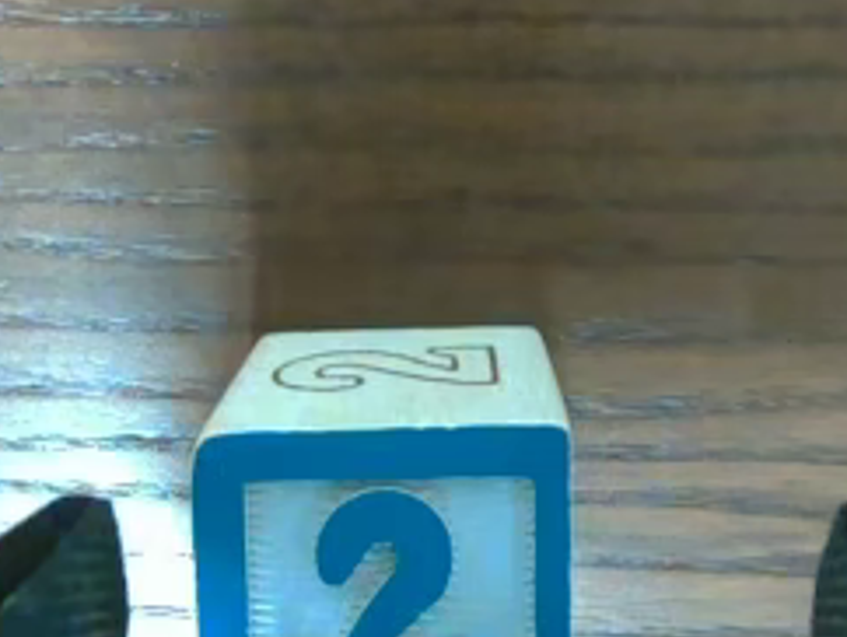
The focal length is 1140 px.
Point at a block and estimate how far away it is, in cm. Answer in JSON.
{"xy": [386, 456], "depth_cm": 8.5}
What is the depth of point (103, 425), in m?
0.12
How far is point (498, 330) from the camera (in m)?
0.12
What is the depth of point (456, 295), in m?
0.12
